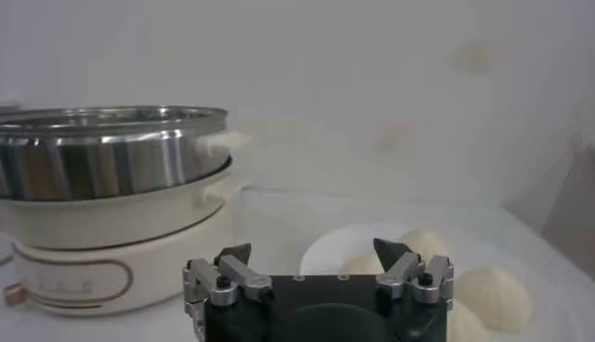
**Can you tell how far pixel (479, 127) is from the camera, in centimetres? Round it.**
65 cm

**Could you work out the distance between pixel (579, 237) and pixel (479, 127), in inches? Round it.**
13 in

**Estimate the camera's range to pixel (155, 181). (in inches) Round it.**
13 in

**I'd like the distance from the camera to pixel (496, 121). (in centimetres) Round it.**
65 cm

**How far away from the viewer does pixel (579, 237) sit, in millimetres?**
675 mm

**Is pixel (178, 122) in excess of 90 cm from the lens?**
no

